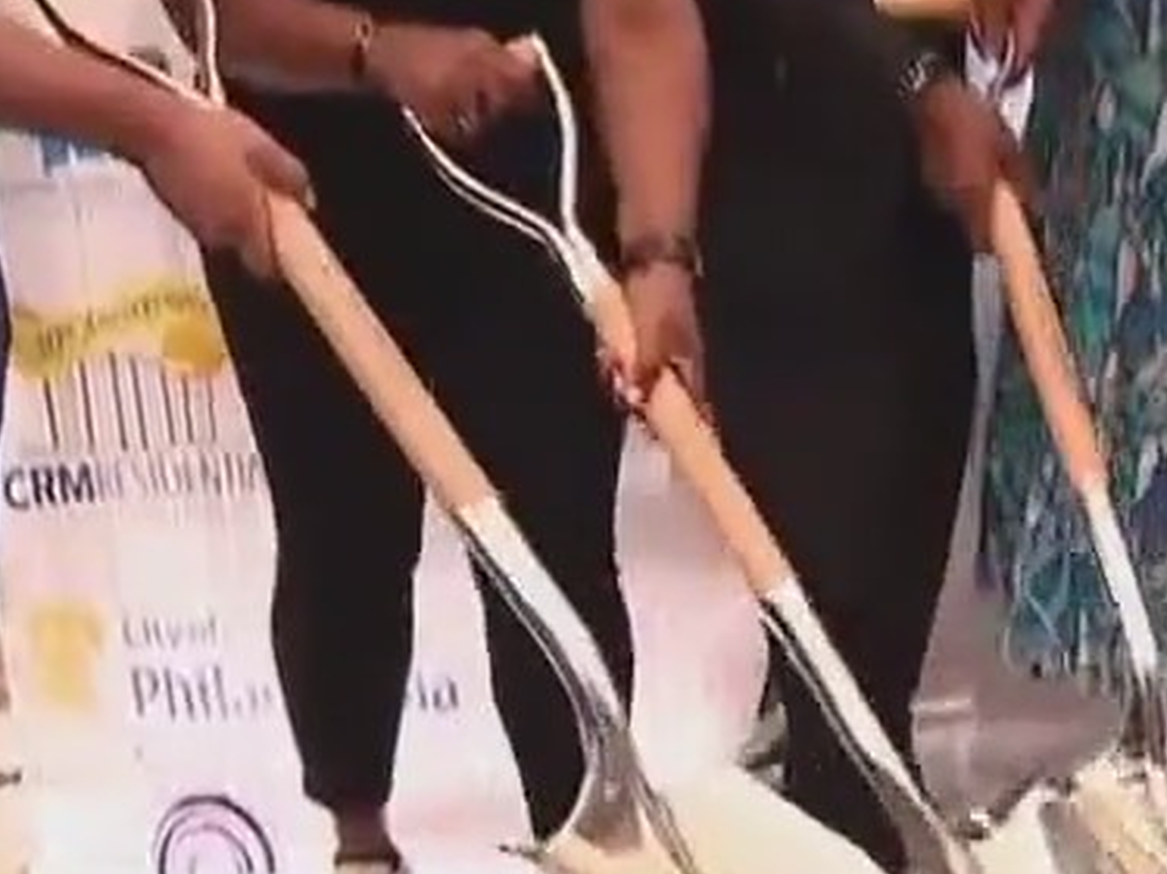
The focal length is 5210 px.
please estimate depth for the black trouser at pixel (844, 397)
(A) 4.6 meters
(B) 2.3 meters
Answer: A
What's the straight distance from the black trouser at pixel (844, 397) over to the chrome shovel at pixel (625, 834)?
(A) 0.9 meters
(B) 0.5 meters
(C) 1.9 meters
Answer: B
